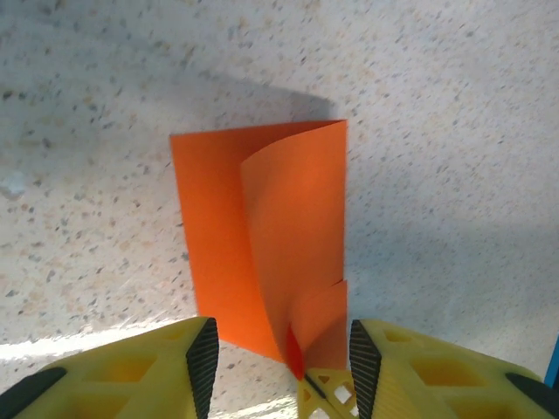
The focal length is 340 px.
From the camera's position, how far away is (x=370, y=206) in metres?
0.22

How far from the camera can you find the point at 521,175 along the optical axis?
32.8cm

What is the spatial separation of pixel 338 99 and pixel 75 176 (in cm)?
13.6

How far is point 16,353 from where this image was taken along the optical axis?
13.4 centimetres

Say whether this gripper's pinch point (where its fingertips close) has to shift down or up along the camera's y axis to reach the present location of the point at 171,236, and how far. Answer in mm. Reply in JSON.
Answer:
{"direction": "up", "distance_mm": 21}

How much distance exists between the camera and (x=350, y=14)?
18.2 centimetres

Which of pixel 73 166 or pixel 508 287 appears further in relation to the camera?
pixel 508 287

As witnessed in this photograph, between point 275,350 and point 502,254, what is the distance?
277mm

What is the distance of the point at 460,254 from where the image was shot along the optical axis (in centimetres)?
29.8

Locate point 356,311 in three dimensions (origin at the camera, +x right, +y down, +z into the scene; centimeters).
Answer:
(5.5, 7.2, 24.0)

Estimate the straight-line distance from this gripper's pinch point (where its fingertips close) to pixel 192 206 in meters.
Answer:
0.08

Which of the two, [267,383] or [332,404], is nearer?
[332,404]

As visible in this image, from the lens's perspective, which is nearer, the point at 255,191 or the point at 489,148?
the point at 255,191

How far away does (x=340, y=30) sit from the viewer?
18.1cm

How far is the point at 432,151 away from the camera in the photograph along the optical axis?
0.24 meters

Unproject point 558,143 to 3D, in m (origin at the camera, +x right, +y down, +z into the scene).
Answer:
(0.295, -0.069, 0.356)

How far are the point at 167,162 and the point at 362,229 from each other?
0.433 feet

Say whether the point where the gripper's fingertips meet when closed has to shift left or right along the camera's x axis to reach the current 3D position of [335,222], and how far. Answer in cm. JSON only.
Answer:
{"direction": "right", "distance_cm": 3.3}

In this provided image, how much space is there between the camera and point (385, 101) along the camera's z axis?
0.688 ft

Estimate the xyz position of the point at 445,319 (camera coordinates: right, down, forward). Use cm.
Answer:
(15.2, 10.1, 30.9)

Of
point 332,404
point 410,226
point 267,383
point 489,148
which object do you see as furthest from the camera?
point 489,148

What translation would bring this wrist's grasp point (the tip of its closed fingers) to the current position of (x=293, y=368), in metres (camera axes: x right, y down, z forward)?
(0.007, 0.058, 0.102)

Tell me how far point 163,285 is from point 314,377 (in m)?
0.10

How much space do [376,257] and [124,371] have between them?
19.6cm

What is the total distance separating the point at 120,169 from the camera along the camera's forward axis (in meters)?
0.14

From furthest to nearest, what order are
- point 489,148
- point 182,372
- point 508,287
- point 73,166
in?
point 508,287
point 489,148
point 73,166
point 182,372

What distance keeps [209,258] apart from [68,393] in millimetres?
110
